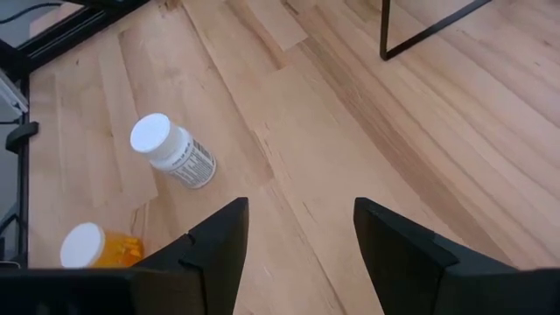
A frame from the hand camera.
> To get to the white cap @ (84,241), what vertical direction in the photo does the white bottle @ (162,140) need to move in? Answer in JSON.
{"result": "down"}
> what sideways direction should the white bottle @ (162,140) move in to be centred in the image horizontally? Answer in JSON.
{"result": "right"}
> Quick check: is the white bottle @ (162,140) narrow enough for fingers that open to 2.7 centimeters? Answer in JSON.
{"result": false}
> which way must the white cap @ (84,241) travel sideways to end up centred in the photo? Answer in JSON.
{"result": "right"}
